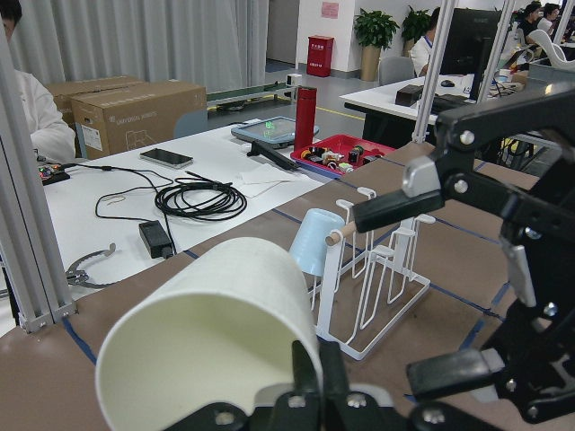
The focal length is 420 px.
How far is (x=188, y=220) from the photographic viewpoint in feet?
3.313

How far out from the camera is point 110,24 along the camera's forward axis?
334.0cm

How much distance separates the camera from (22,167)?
480 millimetres

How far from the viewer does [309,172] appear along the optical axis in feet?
4.220

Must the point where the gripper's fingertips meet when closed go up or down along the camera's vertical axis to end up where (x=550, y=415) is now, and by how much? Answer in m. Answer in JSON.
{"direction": "down", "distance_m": 0.034}

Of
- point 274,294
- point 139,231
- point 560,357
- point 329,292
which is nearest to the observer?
point 274,294

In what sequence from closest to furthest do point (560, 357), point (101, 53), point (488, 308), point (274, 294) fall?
point (274, 294) → point (560, 357) → point (488, 308) → point (101, 53)

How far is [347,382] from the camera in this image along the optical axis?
0.128 meters

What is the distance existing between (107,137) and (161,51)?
4.635ft

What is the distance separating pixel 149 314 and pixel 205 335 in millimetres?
33

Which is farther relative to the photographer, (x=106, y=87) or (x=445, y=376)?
(x=106, y=87)

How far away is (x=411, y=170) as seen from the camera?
17.1cm

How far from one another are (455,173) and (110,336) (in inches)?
5.83

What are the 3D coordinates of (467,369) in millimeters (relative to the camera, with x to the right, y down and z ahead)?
(88, 75, 206)

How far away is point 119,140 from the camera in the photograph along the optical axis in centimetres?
280.7

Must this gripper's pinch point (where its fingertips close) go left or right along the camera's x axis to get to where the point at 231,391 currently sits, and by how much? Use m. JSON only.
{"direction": "left", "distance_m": 0.038}

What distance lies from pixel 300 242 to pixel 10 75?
39.4 centimetres

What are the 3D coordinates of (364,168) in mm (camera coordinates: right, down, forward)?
(209, -137, 1168)

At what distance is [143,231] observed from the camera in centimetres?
90.3

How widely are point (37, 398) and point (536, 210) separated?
1.825ft

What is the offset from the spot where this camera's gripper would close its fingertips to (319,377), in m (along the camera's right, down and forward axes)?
(-0.003, -0.007, -0.029)

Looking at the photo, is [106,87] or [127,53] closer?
[106,87]

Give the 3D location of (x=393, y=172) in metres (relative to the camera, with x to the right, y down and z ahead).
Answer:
(0.285, -0.123, 1.151)

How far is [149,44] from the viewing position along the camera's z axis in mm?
3648

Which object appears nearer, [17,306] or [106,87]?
[17,306]

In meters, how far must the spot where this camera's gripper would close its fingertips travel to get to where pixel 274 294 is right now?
0.035

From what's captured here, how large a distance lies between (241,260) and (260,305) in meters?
0.038
